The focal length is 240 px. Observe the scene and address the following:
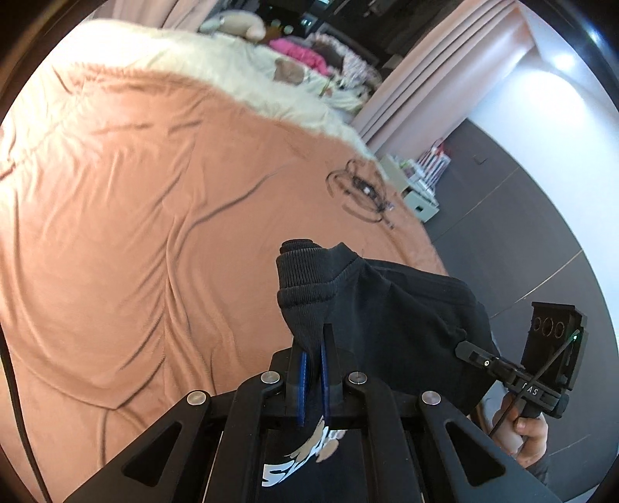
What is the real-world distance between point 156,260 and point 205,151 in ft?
0.950

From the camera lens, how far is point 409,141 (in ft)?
4.423

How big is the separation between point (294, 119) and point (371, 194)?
14.28 inches

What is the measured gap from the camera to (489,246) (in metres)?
1.197

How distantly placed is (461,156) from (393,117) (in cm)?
60.7

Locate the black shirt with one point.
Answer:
(371, 310)

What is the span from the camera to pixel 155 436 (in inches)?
1.76

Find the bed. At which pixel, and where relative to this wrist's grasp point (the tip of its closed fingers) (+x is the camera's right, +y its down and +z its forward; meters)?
[116, 232], offset (-0.257, -0.082, 0.108)

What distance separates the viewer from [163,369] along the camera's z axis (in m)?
0.196

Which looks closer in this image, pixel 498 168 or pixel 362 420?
pixel 362 420

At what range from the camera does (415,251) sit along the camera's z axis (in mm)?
690

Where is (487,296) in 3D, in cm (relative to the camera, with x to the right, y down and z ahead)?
(110.1, 18.1, 118.5)

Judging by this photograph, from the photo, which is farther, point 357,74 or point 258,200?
point 357,74

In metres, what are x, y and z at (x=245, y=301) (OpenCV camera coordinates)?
(-0.084, 0.044, 0.301)

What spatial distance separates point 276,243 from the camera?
0.394m

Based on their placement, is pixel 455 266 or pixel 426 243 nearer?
pixel 426 243

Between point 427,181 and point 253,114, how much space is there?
1.281 metres

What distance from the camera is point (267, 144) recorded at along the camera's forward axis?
0.551 meters

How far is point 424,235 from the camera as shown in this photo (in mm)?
832
